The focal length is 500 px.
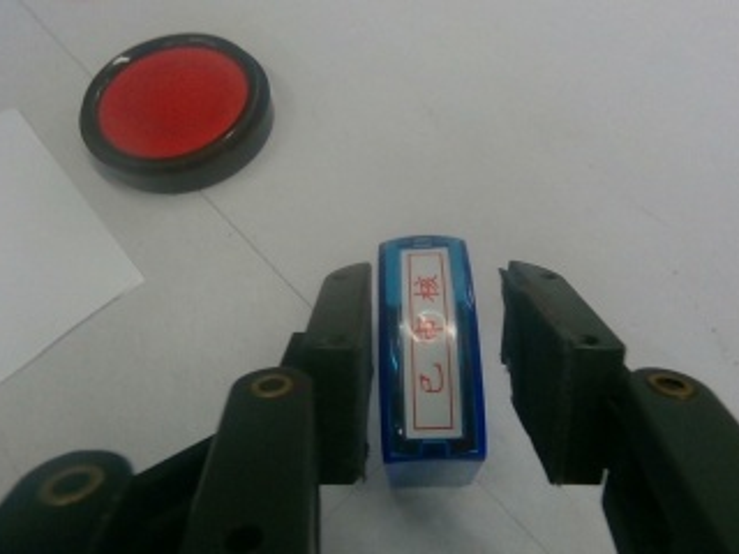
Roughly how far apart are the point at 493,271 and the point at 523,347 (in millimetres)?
77

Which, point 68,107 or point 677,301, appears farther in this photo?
point 68,107

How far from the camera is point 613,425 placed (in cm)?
7.1

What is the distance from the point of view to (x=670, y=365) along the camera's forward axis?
14.7 centimetres

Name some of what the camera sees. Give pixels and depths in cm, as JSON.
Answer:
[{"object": "blue rectangular stamp", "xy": [428, 356], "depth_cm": 8.5}]

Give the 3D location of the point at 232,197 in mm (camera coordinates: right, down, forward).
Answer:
(-49, -28, 181)

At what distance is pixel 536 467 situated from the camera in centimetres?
13.7

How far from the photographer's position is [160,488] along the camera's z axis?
0.064 m

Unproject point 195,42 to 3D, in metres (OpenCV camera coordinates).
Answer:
(-0.068, -0.092, 0.199)

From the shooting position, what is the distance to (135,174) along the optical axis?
174 millimetres

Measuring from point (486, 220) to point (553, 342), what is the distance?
0.331ft

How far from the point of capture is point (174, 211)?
0.180m

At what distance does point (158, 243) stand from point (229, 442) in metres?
0.130

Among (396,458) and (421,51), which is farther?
(421,51)

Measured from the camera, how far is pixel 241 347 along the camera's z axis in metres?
0.156

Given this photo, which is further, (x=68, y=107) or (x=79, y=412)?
(x=68, y=107)

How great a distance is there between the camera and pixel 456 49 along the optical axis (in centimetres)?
21.1

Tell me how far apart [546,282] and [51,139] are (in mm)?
195
